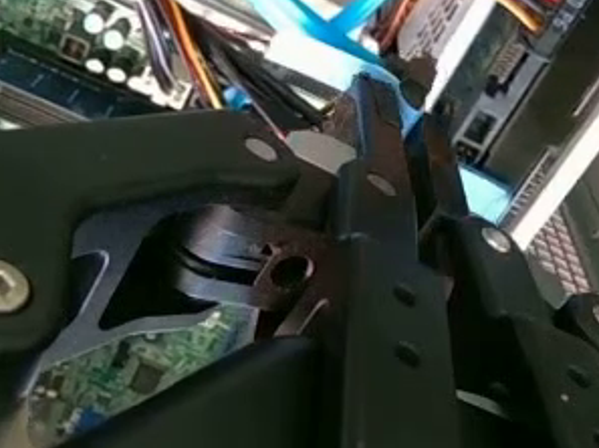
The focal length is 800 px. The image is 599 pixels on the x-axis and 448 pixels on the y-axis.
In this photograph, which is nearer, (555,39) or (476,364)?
(476,364)

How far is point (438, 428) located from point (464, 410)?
0.02 m

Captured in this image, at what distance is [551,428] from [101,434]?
4.5 cm

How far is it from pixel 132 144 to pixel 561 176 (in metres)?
0.12

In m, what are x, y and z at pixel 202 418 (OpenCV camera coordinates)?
(-0.009, 0.018, 0.075)

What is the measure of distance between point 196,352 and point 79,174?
0.33m

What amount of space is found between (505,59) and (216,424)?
13.3 cm

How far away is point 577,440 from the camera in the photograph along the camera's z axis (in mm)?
82

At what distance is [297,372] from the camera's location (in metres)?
0.09

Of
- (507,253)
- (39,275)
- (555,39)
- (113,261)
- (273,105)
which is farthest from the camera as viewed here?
(273,105)

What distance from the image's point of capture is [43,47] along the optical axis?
0.33 m

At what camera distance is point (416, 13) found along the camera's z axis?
244 mm

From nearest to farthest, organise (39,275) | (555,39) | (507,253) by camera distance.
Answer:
1. (39,275)
2. (507,253)
3. (555,39)

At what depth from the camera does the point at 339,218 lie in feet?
0.36

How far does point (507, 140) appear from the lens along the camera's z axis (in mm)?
189

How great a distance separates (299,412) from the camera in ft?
0.27

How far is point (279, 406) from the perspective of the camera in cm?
8.0

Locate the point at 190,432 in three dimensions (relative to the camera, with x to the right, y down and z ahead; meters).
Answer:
(-0.010, 0.019, 0.073)

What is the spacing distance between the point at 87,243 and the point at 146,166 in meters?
0.01

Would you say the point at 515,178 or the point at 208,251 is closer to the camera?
the point at 208,251

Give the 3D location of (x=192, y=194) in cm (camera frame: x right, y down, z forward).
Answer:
(-1.3, -0.4, 10.0)

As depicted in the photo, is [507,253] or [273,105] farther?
[273,105]

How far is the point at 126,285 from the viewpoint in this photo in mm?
106
